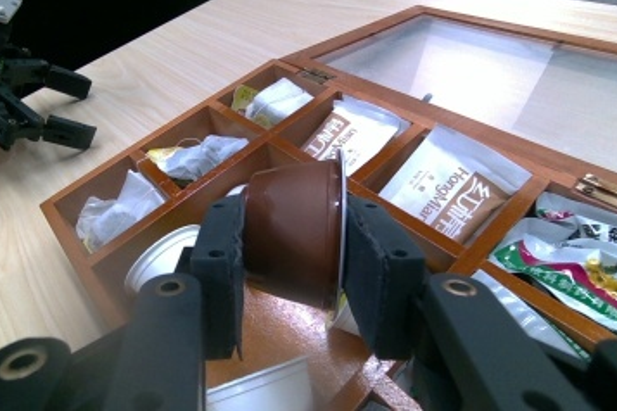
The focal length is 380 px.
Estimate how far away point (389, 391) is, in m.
0.128
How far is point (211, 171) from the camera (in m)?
0.219
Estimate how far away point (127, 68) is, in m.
0.443
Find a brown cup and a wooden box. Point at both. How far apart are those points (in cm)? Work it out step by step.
Brown cup: at (292, 192), depth ≈ 10.1 cm
Wooden box: at (286, 334), depth ≈ 20.0 cm
Gap across the image ≈ 7.3 cm
Depth gap = 20.0 - 10.1 = 9.9 cm
Straight-line distance = √(gap across the image² + depth gap²) = √(7.3² + 9.9²) = 12.3 cm
